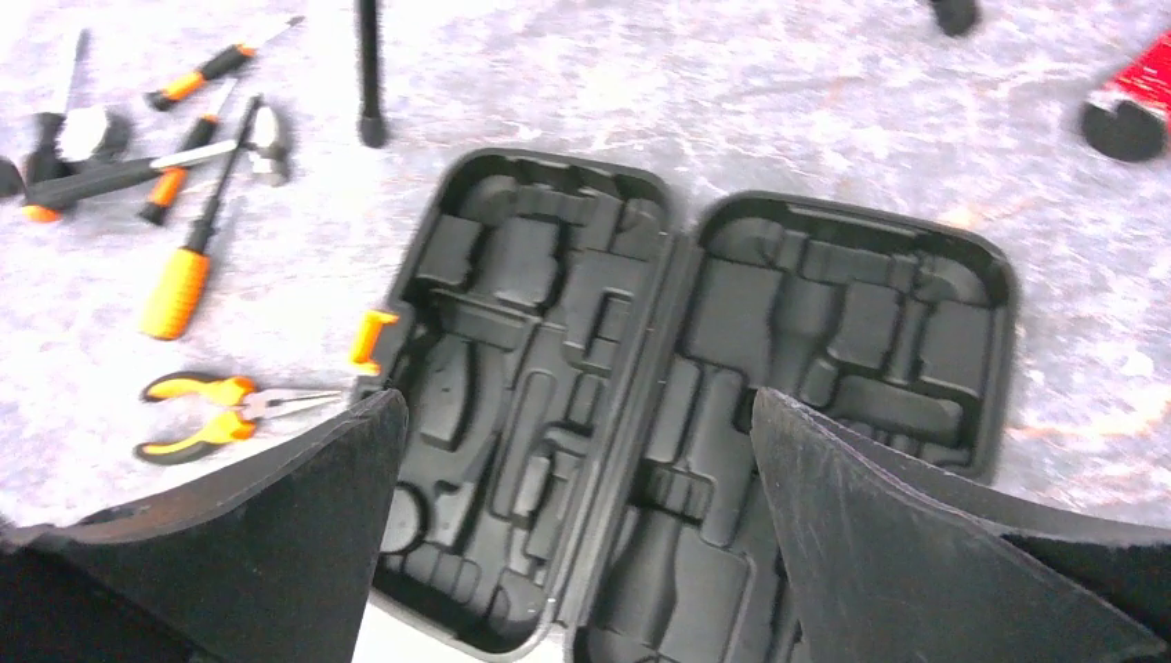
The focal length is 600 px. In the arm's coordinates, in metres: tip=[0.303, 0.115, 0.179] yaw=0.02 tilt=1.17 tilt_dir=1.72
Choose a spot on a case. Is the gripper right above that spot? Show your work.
Case: pixel (579, 337)
Spot straight below the gripper: (668, 447)
Error right in the picture ≈ -0.044 m
Error up in the picture ≈ 0.056 m
Picture right, in the arm's axes = (cos(yaw), sin(yaw)) = (cos(0.02), sin(0.02)) = (1.000, 0.020)
Picture up, in the arm's axes = (-sin(yaw), cos(yaw)) = (-0.020, 1.000)
Move = error right * picture right + error up * picture up = -0.044 * (1.000, 0.020) + 0.056 * (-0.020, 1.000) = (-0.045, 0.055) m
Goal = tip + move = (0.303, 0.115) + (-0.045, 0.055) = (0.258, 0.170) m
Length of the move = sqrt((-0.045)^2 + 0.055^2) = 0.071 m
Lined up (within 0.02 m)? 0.071 >= 0.02, so no
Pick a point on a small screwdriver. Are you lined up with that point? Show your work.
Small screwdriver: pixel (173, 303)
Spot straight below the gripper: (668, 447)
Error right in the picture ≈ -0.337 m
Error up in the picture ≈ 0.105 m
Picture right, in the arm's axes = (cos(yaw), sin(yaw)) = (cos(0.02), sin(0.02)) = (1.000, 0.020)
Picture up, in the arm's axes = (-sin(yaw), cos(yaw)) = (-0.020, 1.000)
Move = error right * picture right + error up * picture up = -0.337 * (1.000, 0.020) + 0.105 * (-0.020, 1.000) = (-0.339, 0.098) m
Goal = tip + move = (0.303, 0.115) + (-0.339, 0.098) = (-0.036, 0.213) m
Length of the move = sqrt((-0.339)^2 + 0.098^2) = 0.353 m
Lined up (within 0.02 m)? 0.353 >= 0.02, so no
